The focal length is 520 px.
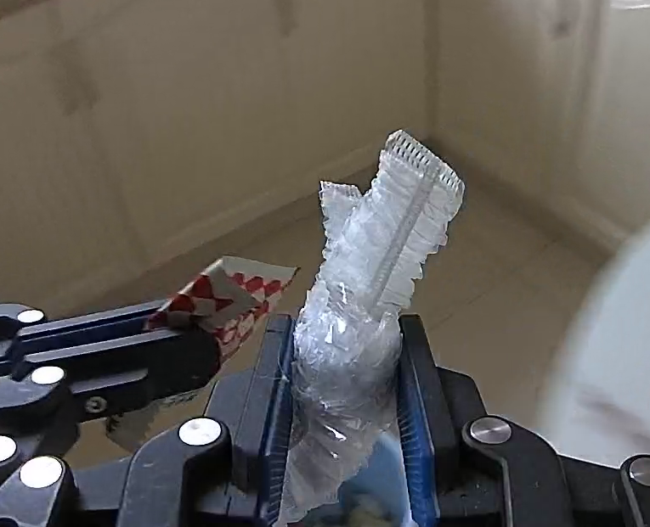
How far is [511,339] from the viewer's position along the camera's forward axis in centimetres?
104.6

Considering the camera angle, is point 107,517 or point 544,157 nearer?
point 107,517

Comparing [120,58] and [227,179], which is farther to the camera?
[227,179]

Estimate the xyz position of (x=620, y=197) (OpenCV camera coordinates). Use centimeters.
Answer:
(61.4, -12.3, 96.4)

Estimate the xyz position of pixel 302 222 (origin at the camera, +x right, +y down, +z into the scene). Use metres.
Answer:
(-0.058, -0.106, 1.368)

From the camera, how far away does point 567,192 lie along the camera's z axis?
1.101 m

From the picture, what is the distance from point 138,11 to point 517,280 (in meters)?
0.974

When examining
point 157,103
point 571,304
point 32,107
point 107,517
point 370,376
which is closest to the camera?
point 107,517

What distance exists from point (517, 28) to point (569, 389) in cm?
97.4

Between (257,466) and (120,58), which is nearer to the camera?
(257,466)

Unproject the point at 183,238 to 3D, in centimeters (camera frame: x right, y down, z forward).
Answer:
(-32.4, -5.5, 118.1)

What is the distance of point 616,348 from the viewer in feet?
0.733

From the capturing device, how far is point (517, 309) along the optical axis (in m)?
1.098

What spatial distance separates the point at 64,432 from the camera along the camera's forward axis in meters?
0.106

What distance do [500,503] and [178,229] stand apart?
1150 millimetres

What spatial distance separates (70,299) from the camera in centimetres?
108.8

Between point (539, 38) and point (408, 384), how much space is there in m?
1.053

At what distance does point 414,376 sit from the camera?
9.4cm

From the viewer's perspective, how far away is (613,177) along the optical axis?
37.55 inches

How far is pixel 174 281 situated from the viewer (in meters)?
1.236

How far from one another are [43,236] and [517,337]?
0.994 meters

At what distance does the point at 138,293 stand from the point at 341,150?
0.608 metres

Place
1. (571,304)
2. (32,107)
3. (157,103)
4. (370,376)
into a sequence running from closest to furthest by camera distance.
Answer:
(370,376) < (32,107) < (157,103) < (571,304)
